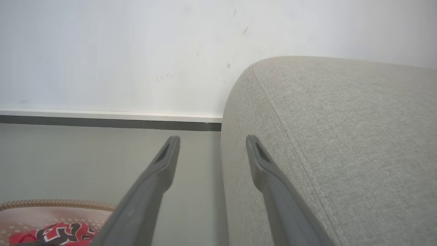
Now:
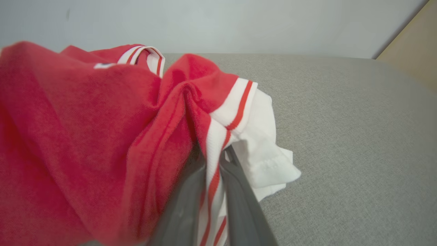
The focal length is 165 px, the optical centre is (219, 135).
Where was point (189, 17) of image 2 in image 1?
[314, 47]
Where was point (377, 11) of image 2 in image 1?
out of view
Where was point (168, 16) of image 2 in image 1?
[299, 46]
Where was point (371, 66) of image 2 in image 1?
out of view
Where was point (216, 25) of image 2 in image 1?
[334, 54]
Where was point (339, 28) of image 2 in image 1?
out of view
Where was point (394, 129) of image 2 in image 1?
out of view
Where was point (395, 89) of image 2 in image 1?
out of view
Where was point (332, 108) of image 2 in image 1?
out of view
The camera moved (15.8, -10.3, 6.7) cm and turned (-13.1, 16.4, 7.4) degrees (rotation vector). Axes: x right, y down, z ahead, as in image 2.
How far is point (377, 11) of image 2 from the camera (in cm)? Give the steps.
Match in image 1: out of view, so can't triangulate
Depth by eye ≈ 46.1 cm
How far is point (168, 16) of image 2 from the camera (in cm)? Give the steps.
Match in image 1: (299, 46)
Lens distortion: small
Without the rotation = (299, 46) rotated by (13.1, -16.4, -7.4) degrees = (240, -7)
Disparity in x = 240 − 168 = 72 px
Pixels from centre = 240 − 219 = 21 px
Depth = (focal length × move right − pixels from centre × move ahead) / disparity = (165 × 15.8 − 21 × 6.7) / 72 = (2607 − 140.7) / 72 = 2466.3 / 72 = 34.3 cm
